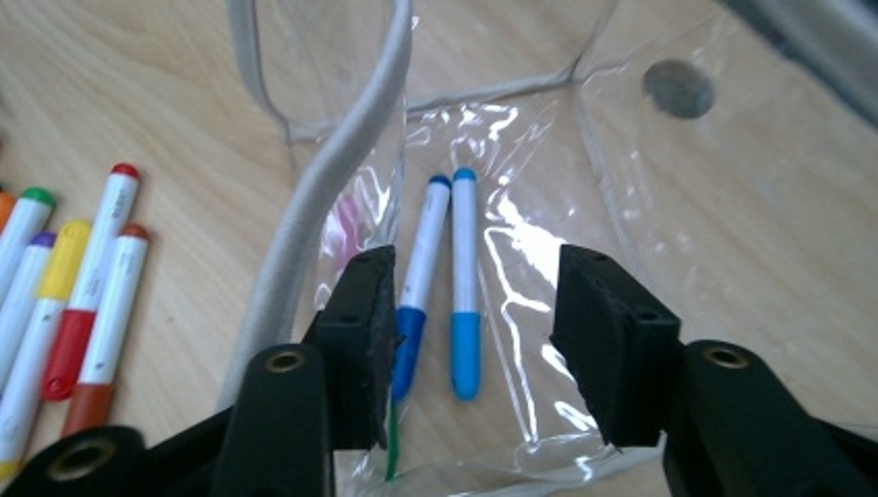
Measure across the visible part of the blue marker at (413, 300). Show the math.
Real size: about 13.1 cm
Edge pixels: (392, 398), (441, 177)
Size in pixels = sqrt((441 - 392)^2 + (398 - 177)^2) = 226 px
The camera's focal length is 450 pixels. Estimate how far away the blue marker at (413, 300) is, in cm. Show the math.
Distance = focal length * real size / size in pixels = 450 * 13.1 / 226 = 26.1 cm
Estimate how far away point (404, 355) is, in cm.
24.7
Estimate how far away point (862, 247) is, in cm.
29.3
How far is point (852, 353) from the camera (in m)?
0.27
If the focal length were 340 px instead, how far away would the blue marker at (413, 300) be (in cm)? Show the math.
Distance = focal length * real size / size in pixels = 340 * 13.1 / 226 = 19.7 cm
